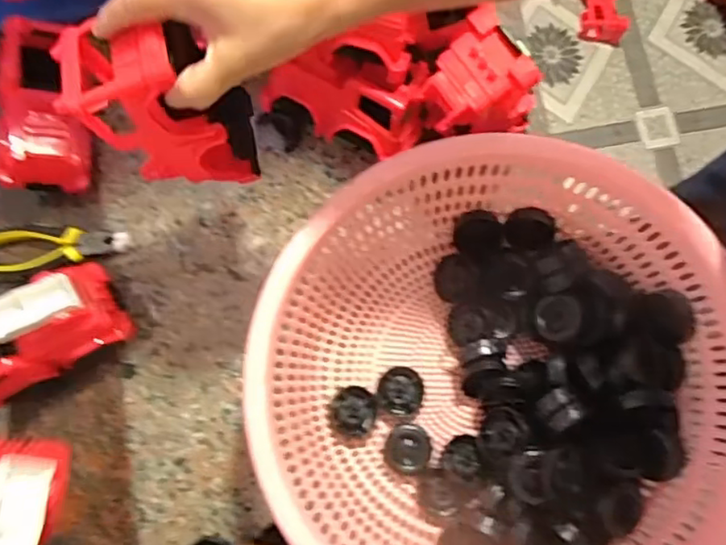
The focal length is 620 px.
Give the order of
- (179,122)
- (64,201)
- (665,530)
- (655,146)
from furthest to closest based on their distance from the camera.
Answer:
(655,146) > (64,201) > (665,530) > (179,122)

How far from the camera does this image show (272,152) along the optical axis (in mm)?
646

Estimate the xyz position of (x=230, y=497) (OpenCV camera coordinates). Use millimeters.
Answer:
(-128, 215, 592)

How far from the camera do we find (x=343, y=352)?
598 millimetres

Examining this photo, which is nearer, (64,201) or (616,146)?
(64,201)

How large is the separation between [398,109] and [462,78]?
6.6cm

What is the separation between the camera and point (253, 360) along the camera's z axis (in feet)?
1.600

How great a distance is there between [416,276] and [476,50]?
0.724 ft

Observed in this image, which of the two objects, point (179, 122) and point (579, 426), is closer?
point (179, 122)

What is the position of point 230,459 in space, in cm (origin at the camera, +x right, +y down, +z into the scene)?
(-12.9, 18.0, 59.7)

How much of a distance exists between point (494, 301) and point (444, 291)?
48mm

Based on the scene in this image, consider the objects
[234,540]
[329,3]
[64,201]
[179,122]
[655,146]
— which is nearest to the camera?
[329,3]

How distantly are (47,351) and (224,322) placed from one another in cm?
15.8

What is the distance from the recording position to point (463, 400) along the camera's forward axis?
601 millimetres

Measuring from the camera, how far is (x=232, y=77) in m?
0.370

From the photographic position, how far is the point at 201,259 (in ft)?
2.060

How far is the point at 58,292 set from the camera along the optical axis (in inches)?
20.54

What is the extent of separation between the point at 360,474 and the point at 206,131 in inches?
13.43

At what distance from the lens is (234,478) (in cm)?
59.5

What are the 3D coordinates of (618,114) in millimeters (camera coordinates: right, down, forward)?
(553, -341, 1339)

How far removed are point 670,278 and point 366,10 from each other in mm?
345

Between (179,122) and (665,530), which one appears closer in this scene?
(179,122)

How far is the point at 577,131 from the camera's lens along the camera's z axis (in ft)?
4.349
